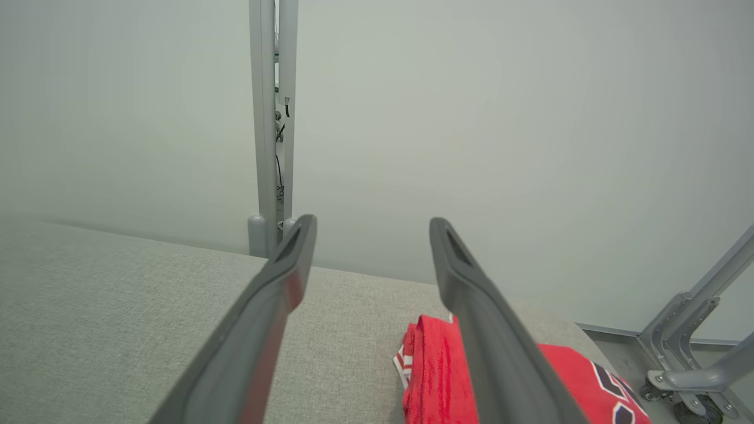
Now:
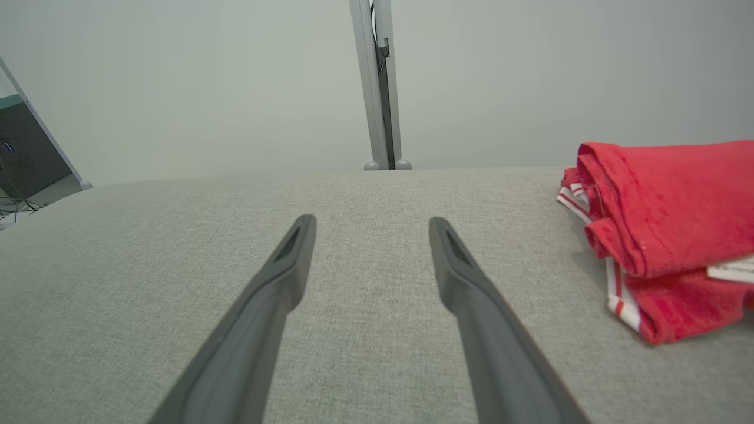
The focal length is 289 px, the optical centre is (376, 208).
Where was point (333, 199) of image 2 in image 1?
[144, 319]
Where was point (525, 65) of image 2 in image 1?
[420, 159]
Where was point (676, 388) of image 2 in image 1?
out of view
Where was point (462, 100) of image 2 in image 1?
[359, 177]
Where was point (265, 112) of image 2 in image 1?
[132, 137]
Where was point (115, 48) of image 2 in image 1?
out of view
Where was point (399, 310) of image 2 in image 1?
out of view
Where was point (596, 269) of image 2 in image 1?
out of view
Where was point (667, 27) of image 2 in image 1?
[543, 155]
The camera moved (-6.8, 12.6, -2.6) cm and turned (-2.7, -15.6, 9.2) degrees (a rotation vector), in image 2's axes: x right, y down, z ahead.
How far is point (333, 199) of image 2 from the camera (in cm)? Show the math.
Match in image 1: (144, 319)
Lens distortion: too large to triangulate
Depth by eye ≈ 33.3 cm
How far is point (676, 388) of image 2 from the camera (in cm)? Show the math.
Match in image 1: out of view, so can't triangulate
Depth by eye ≈ 13.5 cm
